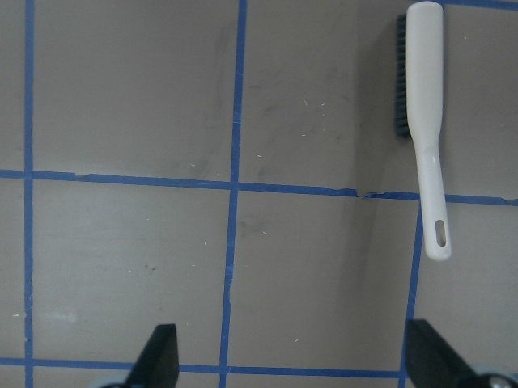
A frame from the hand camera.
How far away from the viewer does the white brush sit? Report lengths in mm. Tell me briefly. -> In this image, the depth of the white brush is roughly 400 mm.
